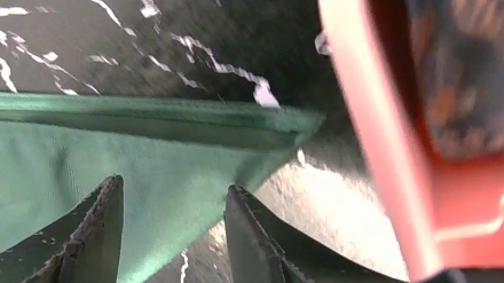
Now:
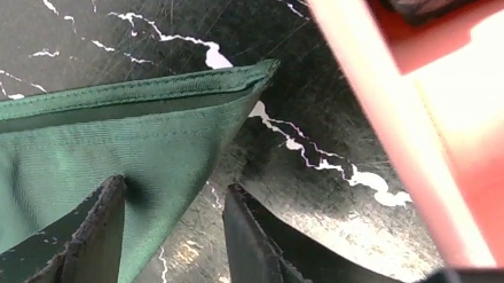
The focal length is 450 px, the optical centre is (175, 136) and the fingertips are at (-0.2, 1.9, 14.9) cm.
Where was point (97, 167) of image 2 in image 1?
[139, 173]
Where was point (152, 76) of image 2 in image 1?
[202, 98]
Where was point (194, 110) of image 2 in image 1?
[236, 140]
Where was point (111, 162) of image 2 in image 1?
[153, 171]
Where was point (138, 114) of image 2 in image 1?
[182, 132]
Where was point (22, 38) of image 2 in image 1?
[82, 41]
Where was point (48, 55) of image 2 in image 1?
[106, 62]
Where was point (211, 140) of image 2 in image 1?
[249, 169]
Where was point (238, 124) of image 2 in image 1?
[278, 162]
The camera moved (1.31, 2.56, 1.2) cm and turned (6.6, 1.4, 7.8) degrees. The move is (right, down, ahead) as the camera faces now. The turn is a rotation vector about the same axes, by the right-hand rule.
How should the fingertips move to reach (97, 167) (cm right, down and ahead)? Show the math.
Same point in image 1: (139, 173)
Lens distortion: small
Corrected for the turn = (139, 173) rotated by (-6.6, -1.4, -7.8) degrees = (136, 231)
Disparity in y = 231 − 167 = 64 px
Pixels from centre = 231 − 136 = 95 px
Depth = (focal length × move down − pixels from centre × move ahead) / disparity = (450 × 2.56 − 95 × 1.2) / 64 = (1152 − 114) / 64 = 1038 / 64 = 16.2 cm
Right of the camera = (x − centre x) × depth / focal length = (97 − 175) × 16.2 / 450 = -2.8 cm
Down from the camera = (y − centre y) × depth / focal length = (167 − 136) × 16.2 / 450 = 1.1 cm
From the fingertips = (right, down, depth) − fingertips = (-2.8, 1.1, 16.2) − (-0.2, 1.9, 14.9) = (-2.6, -0.8, 1.3) cm
Between the fingers? maybe
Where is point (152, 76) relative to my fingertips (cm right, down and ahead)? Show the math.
Same point in image 1: (202, 98)
Lens distortion: small
Corrected for the turn = (202, 98) rotated by (-6.6, -1.4, -7.8) degrees = (189, 147)
Disparity in y = 147 − 76 = 71 px
Pixels from centre = 147 − 136 = 11 px
Depth = (focal length × move down − pixels from centre × move ahead) / disparity = (450 × 2.56 − 11 × 1.2) / 71 = (1152 − 13.2) / 71 = 1138.8 / 71 = 16.0 cm
Right of the camera = (x − centre x) × depth / focal length = (152 − 175) × 16.0 / 450 = -0.8 cm
Down from the camera = (y − centre y) × depth / focal length = (76 − 136) × 16.0 / 450 = -2.1 cm
From the fingertips = (right, down, depth) − fingertips = (-0.8, -2.1, 16.0) − (-0.2, 1.9, 14.9) = (-0.6, -4.0, 1.1) cm
Between the fingers? no
